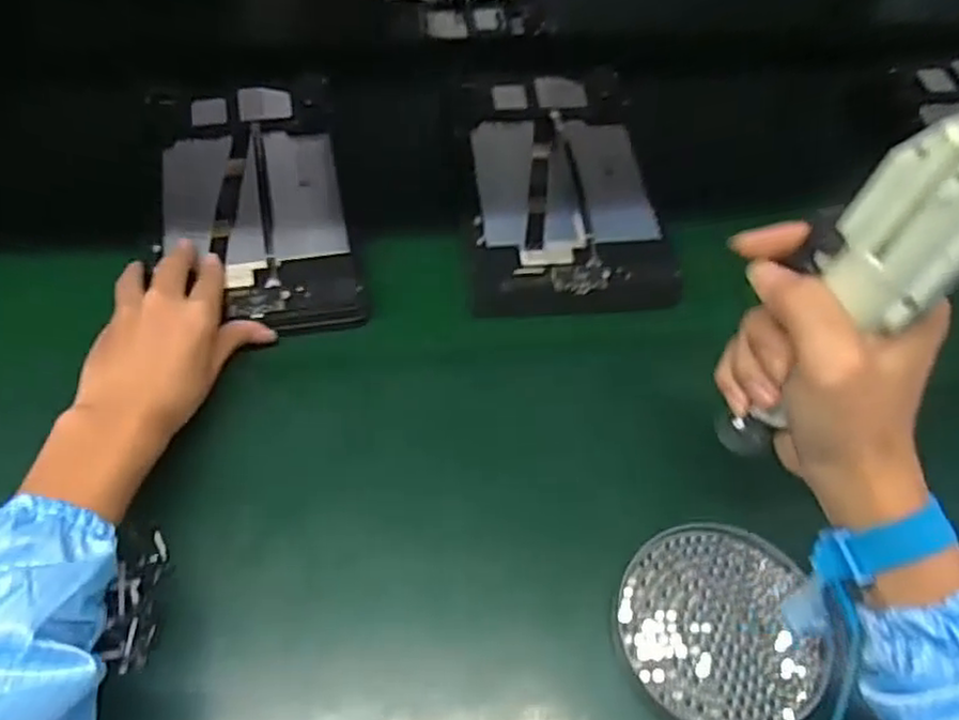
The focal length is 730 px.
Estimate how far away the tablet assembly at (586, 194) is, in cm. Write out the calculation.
Edge pixels: (572, 76), (572, 314)
Physical size ~ 18.6 cm
Apparent size = 314 - 76 = 238 px
Depth = focal length * physical size / apparent size = 730 * 18.6 / 238 = 57.1 cm
